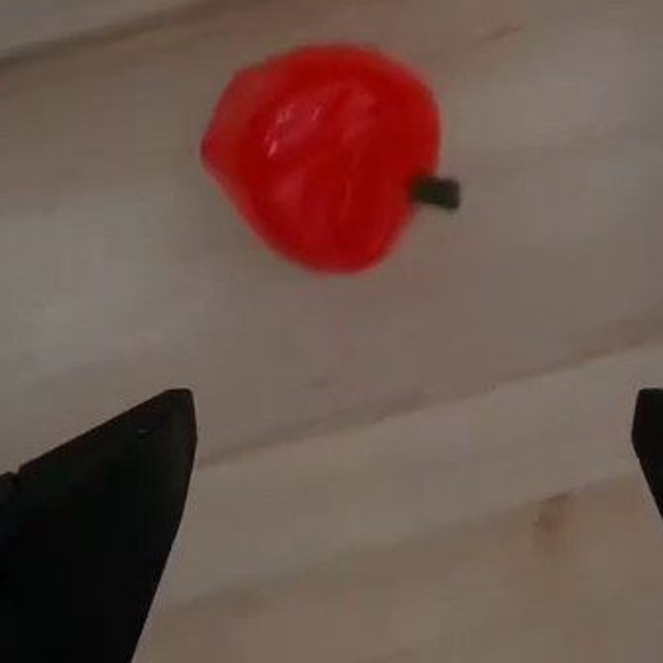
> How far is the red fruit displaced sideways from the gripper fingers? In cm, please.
left 1.9
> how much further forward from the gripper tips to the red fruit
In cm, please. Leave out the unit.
4.9
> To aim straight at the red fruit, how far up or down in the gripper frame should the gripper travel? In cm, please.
up 4.1
